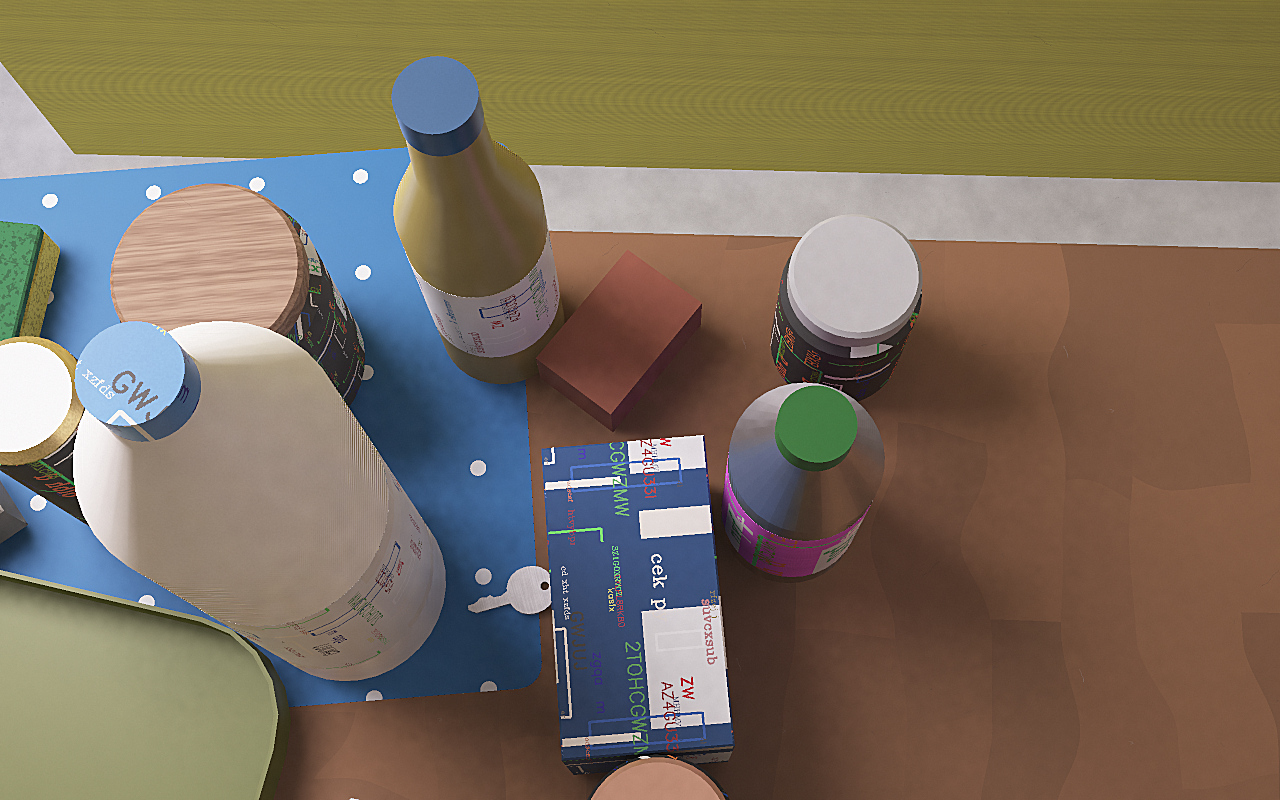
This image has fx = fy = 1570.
What's the depth of the point at (731, 598) in this frame? Use a full sentence.
The point at (731, 598) appears at a camera distance of 720 mm.

What's the depth of the bottle at (473, 227) in this frame? Use a full sentence.
The bottle at (473, 227) appears at a camera distance of 600 mm.

What's the depth of the box at (636, 604) in this frame? Use a full sentence.
The box at (636, 604) appears at a camera distance of 638 mm.

What's the depth of the jar at (846, 305) in this frame? Use a full sentence.
The jar at (846, 305) appears at a camera distance of 661 mm.

What's the depth of the point at (745, 559) in this frame? Use a full sentence.
The point at (745, 559) appears at a camera distance of 710 mm.

What's the depth of the point at (833, 570) in this frame? Use a full sentence.
The point at (833, 570) appears at a camera distance of 723 mm.

